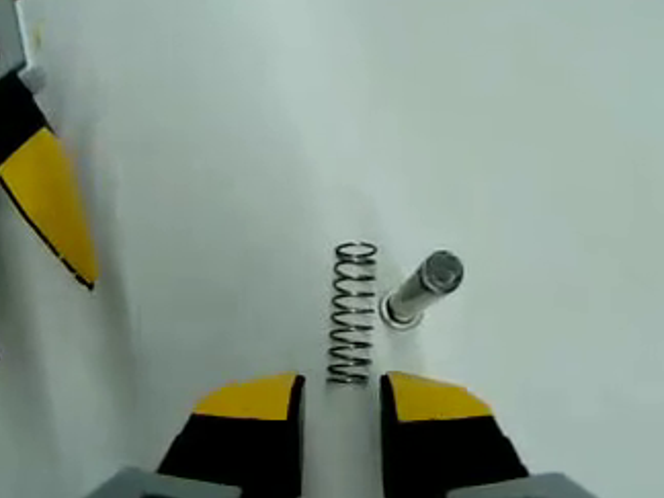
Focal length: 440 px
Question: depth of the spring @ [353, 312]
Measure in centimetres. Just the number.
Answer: 16.3

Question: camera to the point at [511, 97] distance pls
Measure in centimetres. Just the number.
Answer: 19.6

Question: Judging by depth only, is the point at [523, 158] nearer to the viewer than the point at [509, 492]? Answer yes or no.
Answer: No

